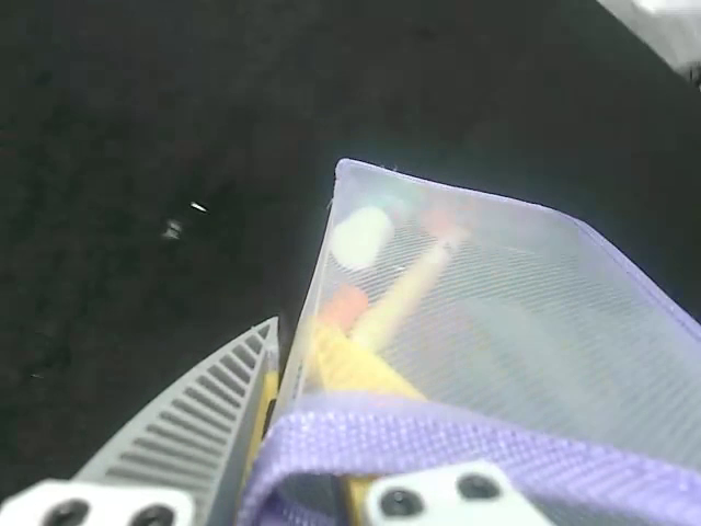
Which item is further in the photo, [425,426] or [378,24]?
[378,24]

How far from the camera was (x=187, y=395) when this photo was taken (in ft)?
0.326

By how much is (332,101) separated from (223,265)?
0.367ft

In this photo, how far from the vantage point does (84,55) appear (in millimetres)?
264

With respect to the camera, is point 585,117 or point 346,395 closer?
point 346,395

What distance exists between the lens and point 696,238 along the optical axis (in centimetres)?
31.0

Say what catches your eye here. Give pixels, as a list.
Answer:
- yellow pencil (400, 301)

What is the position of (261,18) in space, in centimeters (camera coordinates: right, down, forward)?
(-5.0, -13.9, 28.3)

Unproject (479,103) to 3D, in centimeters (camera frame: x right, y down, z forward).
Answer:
(7.7, -9.6, 29.7)

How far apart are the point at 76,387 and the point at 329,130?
0.620 ft

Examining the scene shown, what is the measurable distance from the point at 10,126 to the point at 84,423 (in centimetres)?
15.7

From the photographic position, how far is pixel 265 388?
115mm

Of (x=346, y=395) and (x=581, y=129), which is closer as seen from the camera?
(x=346, y=395)

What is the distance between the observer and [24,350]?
249mm

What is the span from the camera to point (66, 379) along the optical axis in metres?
0.250

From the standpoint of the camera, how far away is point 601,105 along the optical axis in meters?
0.309

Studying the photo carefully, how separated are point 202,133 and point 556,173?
208 millimetres

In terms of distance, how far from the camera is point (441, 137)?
0.291 m
